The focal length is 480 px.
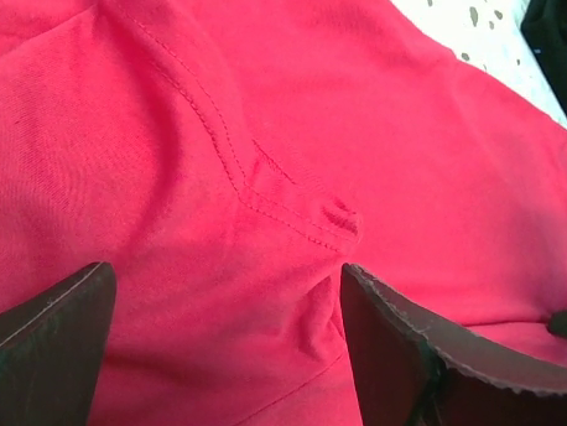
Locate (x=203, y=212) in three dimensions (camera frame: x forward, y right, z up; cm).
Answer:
(16.6, -2.8, 0.0)

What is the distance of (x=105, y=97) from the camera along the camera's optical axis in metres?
0.16

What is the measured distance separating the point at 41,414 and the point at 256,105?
0.15 metres

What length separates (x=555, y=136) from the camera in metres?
0.41

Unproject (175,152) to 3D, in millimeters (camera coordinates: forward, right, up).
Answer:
(164, -37, 21)

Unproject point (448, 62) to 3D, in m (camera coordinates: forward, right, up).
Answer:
(0.323, 0.109, 0.100)

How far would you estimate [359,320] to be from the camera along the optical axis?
0.13m

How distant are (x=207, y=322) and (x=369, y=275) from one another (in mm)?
59

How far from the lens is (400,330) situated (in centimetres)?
9.6

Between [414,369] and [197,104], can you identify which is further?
[197,104]

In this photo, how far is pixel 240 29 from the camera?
0.21m

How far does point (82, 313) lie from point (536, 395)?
0.10 meters

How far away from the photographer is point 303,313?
0.617 ft

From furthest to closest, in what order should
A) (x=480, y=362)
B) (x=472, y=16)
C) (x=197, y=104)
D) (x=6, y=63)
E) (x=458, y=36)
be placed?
(x=472, y=16)
(x=458, y=36)
(x=197, y=104)
(x=6, y=63)
(x=480, y=362)

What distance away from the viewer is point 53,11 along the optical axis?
0.16 metres

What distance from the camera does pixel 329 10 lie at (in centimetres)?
25.1

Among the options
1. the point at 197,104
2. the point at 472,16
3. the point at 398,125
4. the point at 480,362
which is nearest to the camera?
the point at 480,362

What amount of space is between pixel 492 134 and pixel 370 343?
0.28 metres

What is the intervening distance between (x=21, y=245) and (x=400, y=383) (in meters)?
0.11

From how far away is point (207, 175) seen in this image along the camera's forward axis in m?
0.17

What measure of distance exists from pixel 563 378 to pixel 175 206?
0.12m

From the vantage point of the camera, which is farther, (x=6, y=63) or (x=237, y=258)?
(x=237, y=258)

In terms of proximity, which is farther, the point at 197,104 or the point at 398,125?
the point at 398,125
